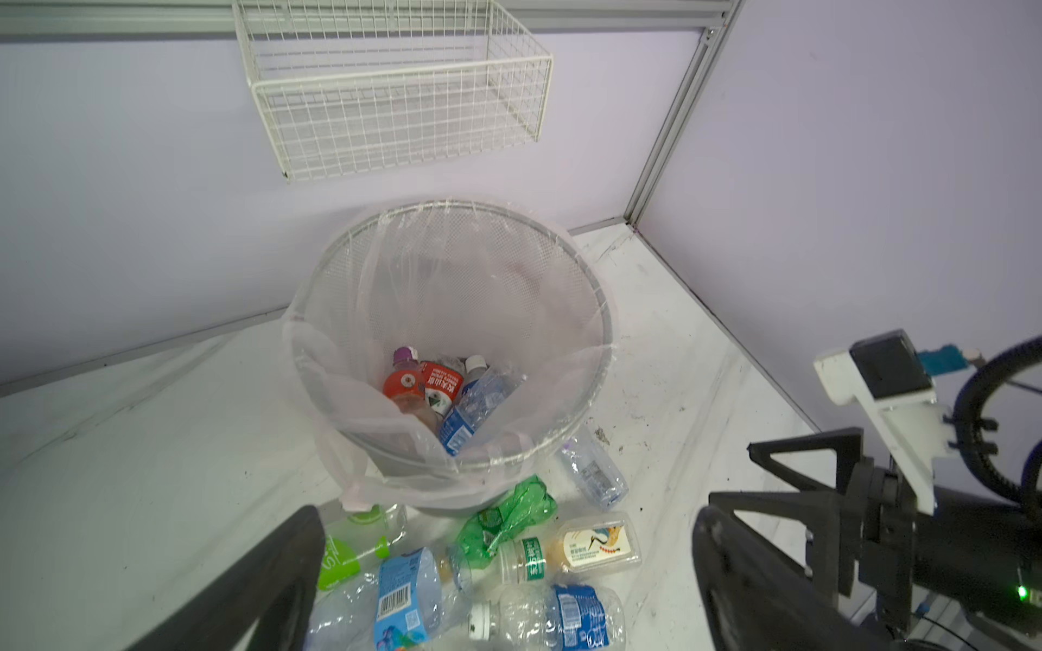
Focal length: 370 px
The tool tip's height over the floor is 42.0 centimeters.
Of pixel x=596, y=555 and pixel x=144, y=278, pixel x=144, y=278 is higher.
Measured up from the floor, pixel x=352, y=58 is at 33.7 centimeters.
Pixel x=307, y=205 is 16.0 centimeters above the floor.
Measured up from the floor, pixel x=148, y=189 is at 21.6 centimeters.
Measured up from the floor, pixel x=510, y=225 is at 26.5 centimeters.
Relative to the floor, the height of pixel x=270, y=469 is 0.0 centimeters.
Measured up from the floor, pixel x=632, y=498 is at 0.0 centimeters.
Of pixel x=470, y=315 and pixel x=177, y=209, pixel x=177, y=209 is higher.
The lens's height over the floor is 52.4 centimeters.
